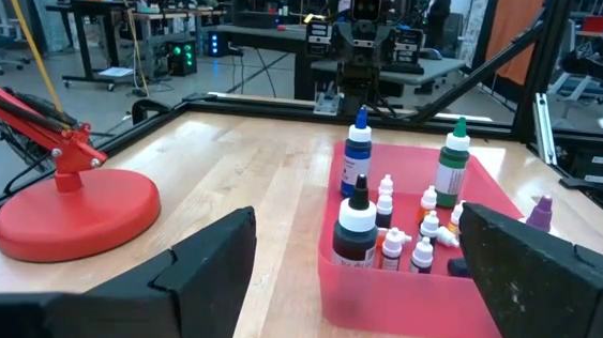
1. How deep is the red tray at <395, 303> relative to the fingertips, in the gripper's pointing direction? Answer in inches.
4.2 in
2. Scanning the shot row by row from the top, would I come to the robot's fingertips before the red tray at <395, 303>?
yes
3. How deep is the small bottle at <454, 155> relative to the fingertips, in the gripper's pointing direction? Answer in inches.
11.9 in
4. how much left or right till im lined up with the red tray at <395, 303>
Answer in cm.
right by 4.4 cm
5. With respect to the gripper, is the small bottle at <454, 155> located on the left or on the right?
right
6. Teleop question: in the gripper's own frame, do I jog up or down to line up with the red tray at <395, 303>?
down
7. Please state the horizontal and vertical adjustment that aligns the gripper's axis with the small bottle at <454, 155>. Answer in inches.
right by 5.9 in; down by 3.6 in
